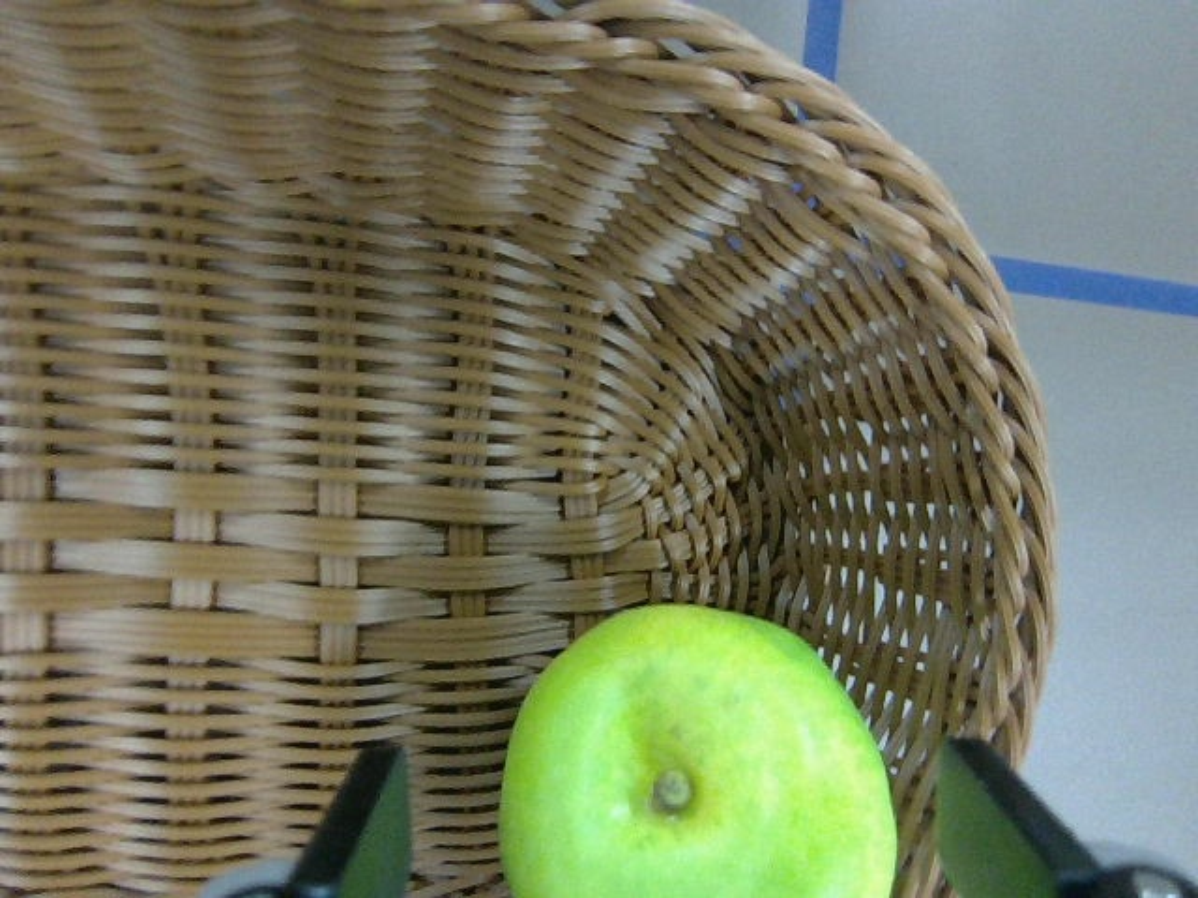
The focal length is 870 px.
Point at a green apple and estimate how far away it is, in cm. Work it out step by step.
Pixel: (697, 775)
Edges: (508, 751), (878, 751)
Apparent span = 878 - 508 = 370 px
True span: about 8.1 cm
Depth = focal length * true span / apparent span = 870 * 8.1 / 370 = 19.0 cm
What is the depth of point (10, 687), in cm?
19.3
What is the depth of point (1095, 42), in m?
0.263
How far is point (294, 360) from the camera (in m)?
0.204
